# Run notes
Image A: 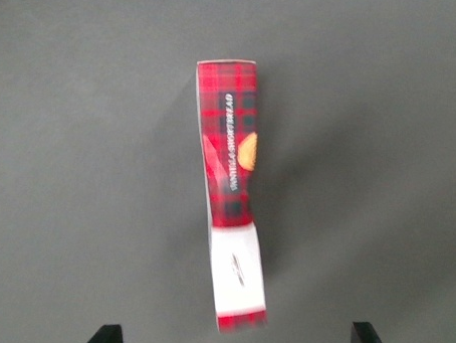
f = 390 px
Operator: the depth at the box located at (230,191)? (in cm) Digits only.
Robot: 29.4
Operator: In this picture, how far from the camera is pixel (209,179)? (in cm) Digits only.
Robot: 30.0
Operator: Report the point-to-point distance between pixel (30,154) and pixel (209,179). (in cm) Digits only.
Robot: 17.9
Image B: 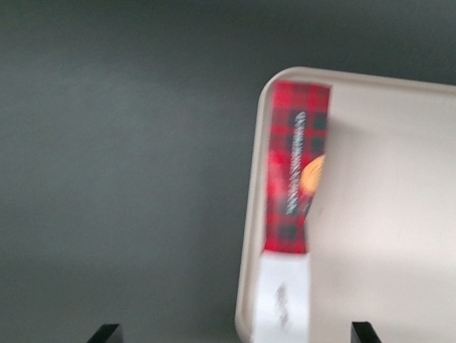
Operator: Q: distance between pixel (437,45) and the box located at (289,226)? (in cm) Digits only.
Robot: 24.2
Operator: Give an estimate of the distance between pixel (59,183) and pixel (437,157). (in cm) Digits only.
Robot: 35.9
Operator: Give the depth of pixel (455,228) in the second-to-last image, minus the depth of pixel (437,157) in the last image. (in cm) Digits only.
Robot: 7.3
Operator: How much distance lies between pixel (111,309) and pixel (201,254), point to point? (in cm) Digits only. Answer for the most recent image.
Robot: 10.2
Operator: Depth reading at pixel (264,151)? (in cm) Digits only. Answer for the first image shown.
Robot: 39.1
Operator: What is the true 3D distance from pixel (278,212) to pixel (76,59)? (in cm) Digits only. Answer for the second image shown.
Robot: 24.8
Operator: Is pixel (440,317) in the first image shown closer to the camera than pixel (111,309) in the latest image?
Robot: No
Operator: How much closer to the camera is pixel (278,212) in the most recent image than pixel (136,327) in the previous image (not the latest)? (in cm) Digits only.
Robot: 14.4
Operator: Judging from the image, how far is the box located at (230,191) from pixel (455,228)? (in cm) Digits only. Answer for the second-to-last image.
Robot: 30.3
